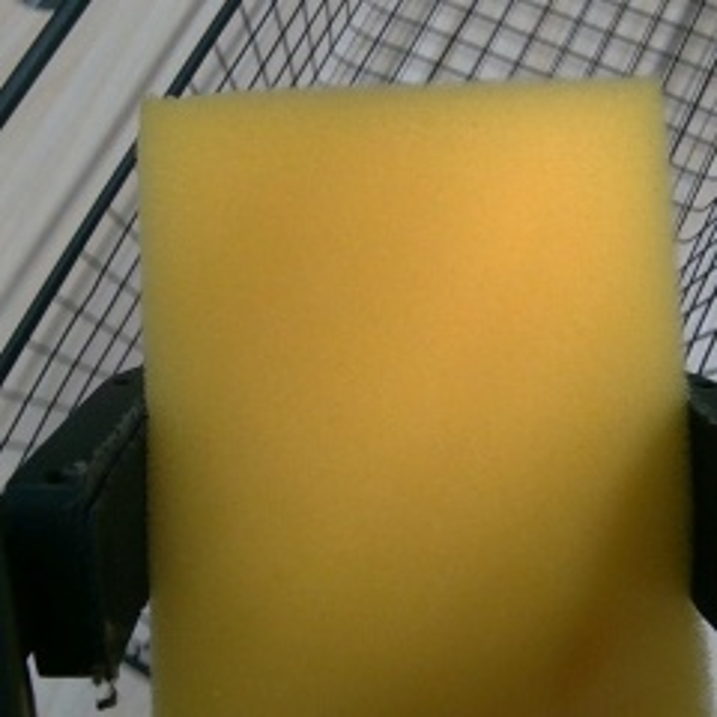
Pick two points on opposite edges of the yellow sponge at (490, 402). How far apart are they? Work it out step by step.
Real size ≈ 6.7 cm
Edges: (151, 412), (683, 397)
Apparent size = sqrt((683 - 151)^2 + (412 - 397)^2) = 532 px
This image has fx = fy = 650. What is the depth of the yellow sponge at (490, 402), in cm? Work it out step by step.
Depth = focal length * real size / apparent size = 650 * 6.7 / 532 = 8.2 cm
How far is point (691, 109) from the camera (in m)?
0.234
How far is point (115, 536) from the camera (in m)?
0.072
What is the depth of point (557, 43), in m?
0.241
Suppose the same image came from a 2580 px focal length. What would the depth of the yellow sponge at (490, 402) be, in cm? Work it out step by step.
Depth = focal length * real size / apparent size = 2580 * 6.7 / 532 = 32.5 cm
